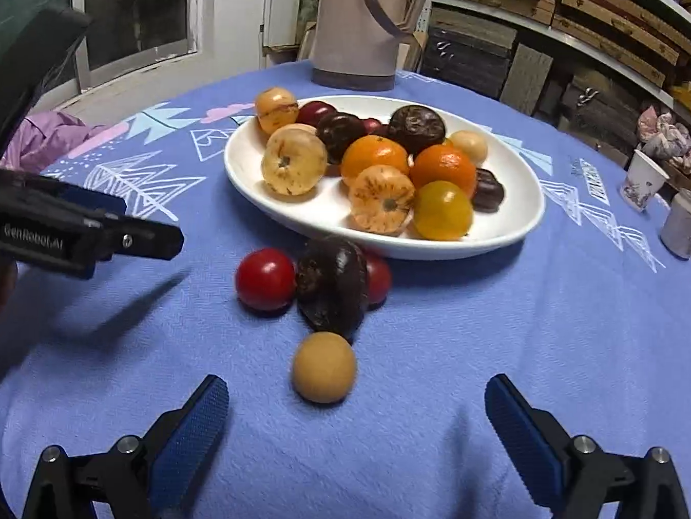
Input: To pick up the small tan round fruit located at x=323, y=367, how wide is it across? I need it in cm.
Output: Something like 2.6 centimetres.
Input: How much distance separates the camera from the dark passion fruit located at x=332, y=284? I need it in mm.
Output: Close to 131 millimetres.
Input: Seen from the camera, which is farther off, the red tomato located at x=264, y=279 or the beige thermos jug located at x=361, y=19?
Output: The beige thermos jug is further.
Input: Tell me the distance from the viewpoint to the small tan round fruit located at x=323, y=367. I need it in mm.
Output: Approximately 117 millimetres.
